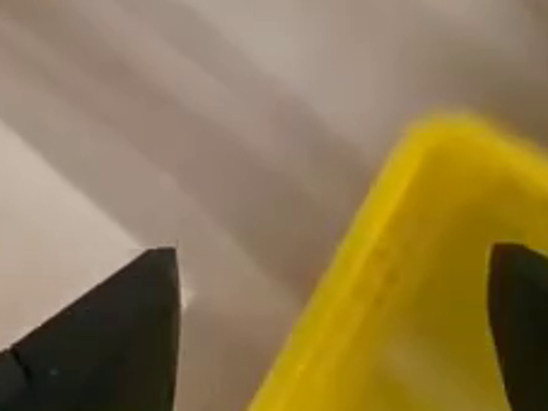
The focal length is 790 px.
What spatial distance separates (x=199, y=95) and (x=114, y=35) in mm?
27

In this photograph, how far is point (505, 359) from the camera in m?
0.101

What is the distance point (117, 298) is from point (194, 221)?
106 millimetres

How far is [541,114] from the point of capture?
0.173 m

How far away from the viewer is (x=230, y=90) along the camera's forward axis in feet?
0.617

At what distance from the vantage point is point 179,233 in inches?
7.65

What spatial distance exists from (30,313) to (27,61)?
6.5cm

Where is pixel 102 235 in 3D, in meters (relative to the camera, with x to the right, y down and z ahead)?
(-0.043, 0.007, 0.199)

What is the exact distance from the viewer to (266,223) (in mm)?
189

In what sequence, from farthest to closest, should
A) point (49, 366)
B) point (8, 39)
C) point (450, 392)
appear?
point (8, 39), point (450, 392), point (49, 366)

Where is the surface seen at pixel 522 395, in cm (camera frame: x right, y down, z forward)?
(3.0, 2.3, 9.6)

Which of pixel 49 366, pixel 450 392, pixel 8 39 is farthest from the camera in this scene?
pixel 8 39

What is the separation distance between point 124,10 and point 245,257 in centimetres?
6.8

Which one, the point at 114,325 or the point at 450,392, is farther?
the point at 450,392

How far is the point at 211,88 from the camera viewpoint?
189 millimetres

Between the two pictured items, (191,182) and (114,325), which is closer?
(114,325)

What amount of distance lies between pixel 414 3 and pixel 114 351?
127mm

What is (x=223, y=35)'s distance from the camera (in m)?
0.187

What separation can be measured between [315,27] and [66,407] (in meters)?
0.134

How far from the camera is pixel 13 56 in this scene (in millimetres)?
200

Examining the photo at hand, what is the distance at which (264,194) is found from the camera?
0.618ft

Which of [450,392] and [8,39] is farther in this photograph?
[8,39]

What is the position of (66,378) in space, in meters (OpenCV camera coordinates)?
(-0.018, 0.015, 0.069)
